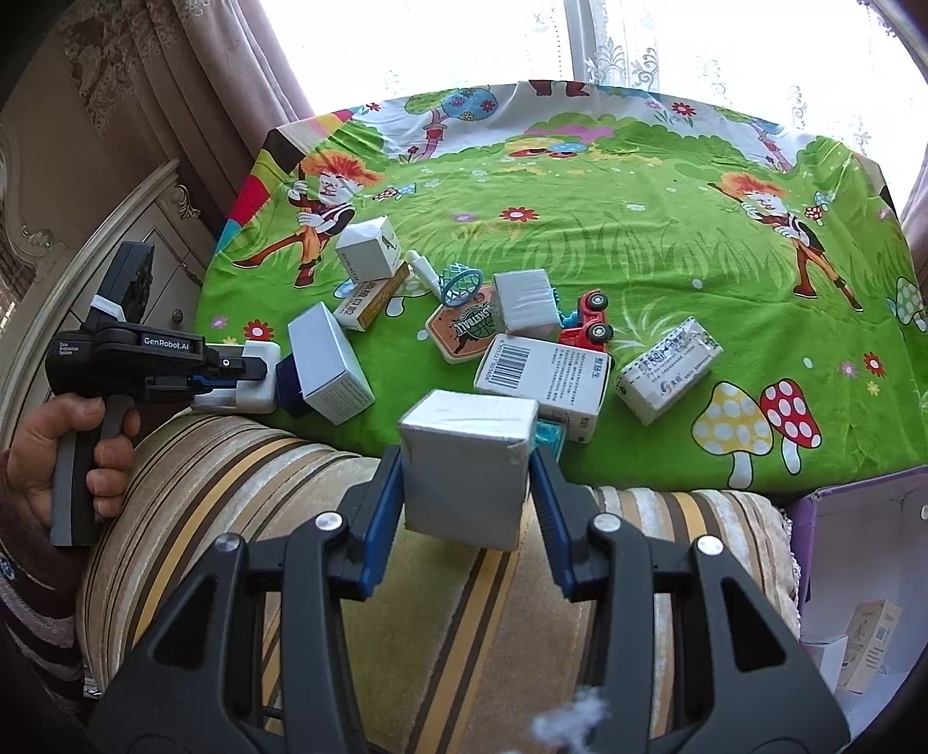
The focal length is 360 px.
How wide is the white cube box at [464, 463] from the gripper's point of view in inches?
About 1.5 in.
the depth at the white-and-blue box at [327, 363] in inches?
About 8.7 in.
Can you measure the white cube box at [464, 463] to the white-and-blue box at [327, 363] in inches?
6.1 in
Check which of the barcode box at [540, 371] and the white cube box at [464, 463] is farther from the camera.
The barcode box, by depth.
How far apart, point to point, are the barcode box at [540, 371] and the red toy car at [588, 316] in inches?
Best guess: 2.2 in.
